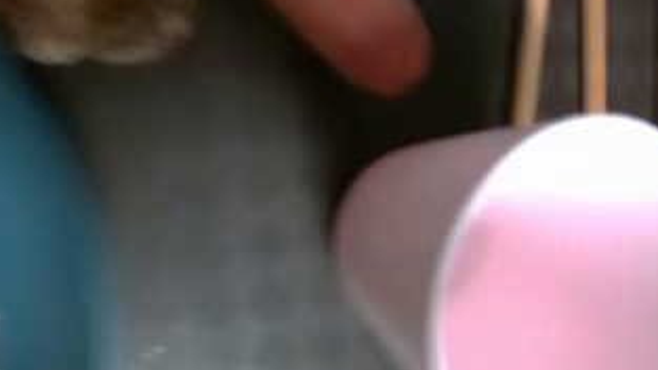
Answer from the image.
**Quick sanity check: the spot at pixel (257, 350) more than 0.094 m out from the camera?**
Yes.

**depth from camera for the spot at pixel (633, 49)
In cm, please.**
Depth: 24.2 cm.

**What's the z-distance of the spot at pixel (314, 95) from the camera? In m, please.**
0.205 m, roughly.

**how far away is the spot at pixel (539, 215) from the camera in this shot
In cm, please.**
18.9 cm or so.

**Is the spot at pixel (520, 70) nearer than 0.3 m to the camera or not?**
Yes.

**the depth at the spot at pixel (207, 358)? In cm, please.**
It's about 20.2 cm away.

